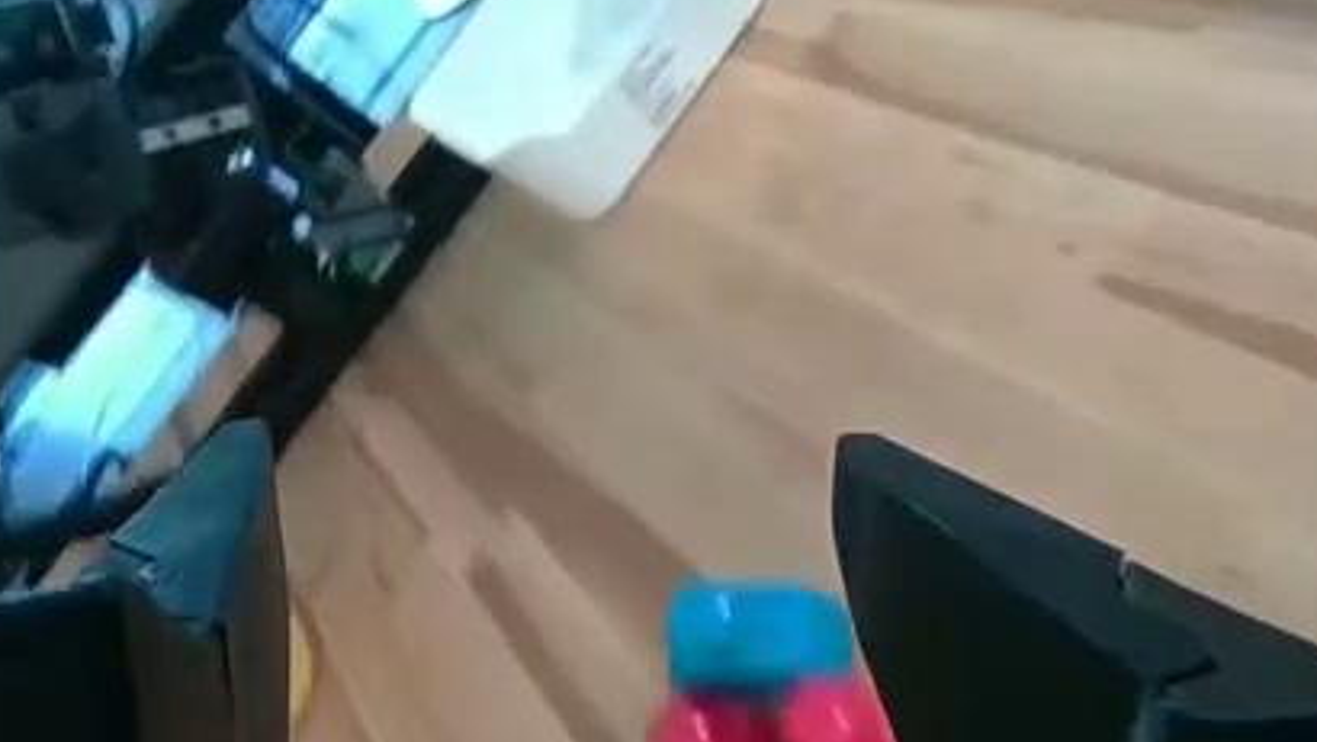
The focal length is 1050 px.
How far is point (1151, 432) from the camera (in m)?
0.343
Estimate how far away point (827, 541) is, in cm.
40.3
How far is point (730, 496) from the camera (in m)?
0.444
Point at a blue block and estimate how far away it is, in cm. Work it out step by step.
Position in the image: (753, 631)
Opposite edges: (759, 583), (759, 692)
Span in pixels = 692 - 583 = 109 px
Real span ≈ 3.6 cm
Distance from the camera = focal length · real span / span in pixels = 1050 · 3.6 / 109 = 34.7 cm
